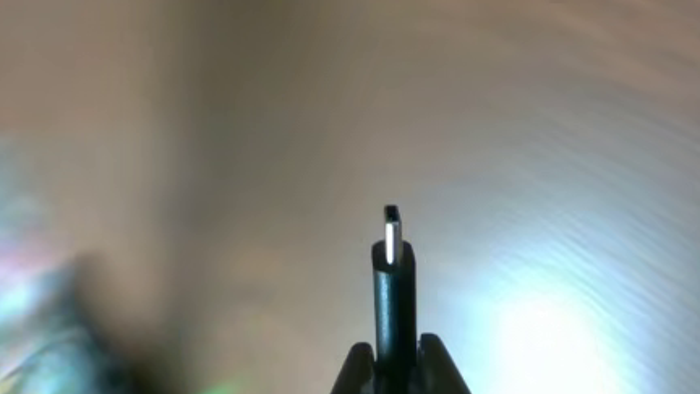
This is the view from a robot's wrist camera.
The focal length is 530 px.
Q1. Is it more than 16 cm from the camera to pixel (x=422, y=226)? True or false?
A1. True.

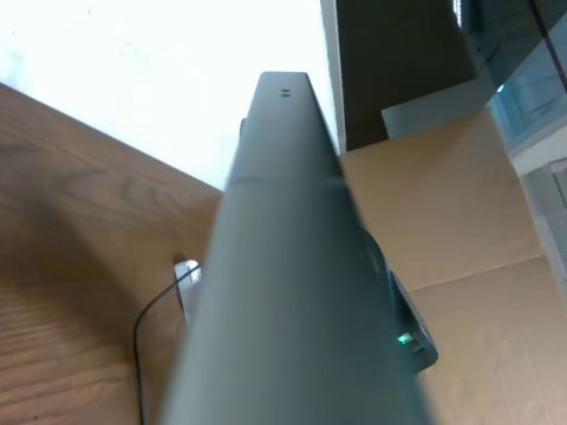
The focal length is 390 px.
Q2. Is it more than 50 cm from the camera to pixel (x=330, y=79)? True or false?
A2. True.

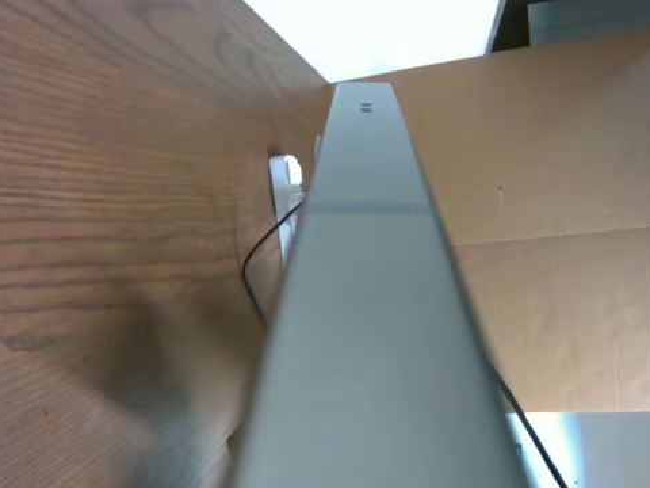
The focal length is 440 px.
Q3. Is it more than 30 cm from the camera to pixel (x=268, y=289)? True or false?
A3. True.

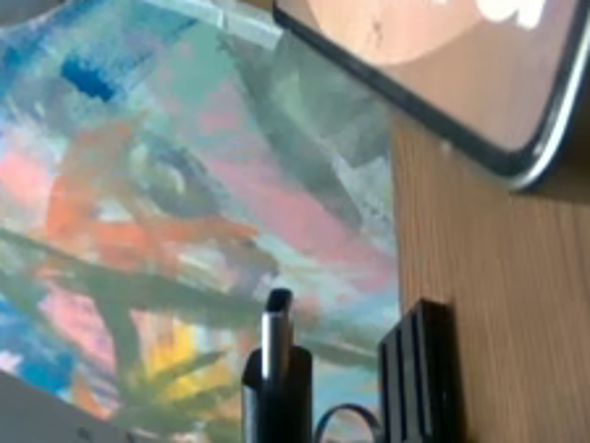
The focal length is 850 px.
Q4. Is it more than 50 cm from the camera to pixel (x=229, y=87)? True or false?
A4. True.

